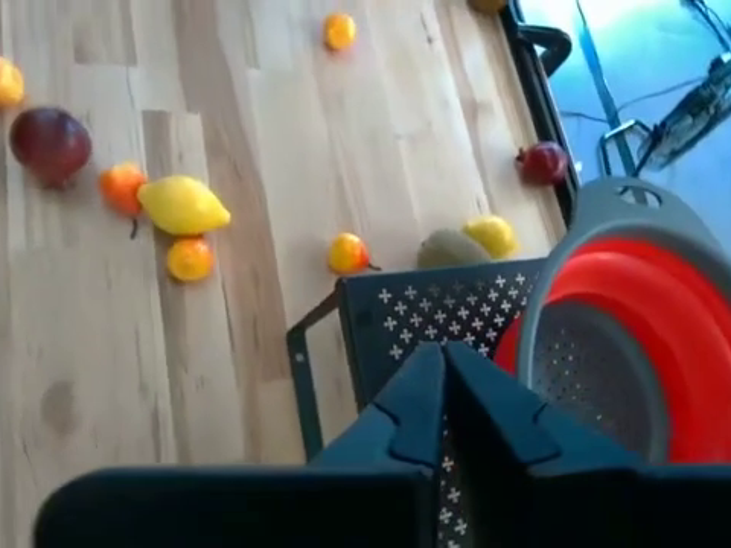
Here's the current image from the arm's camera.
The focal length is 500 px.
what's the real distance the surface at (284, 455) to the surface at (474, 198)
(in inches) About 11.8in
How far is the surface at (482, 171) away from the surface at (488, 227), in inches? About 3.5in
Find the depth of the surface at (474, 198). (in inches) About 19.4in
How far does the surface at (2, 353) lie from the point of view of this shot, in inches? About 12.9in
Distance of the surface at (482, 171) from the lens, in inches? About 19.9in
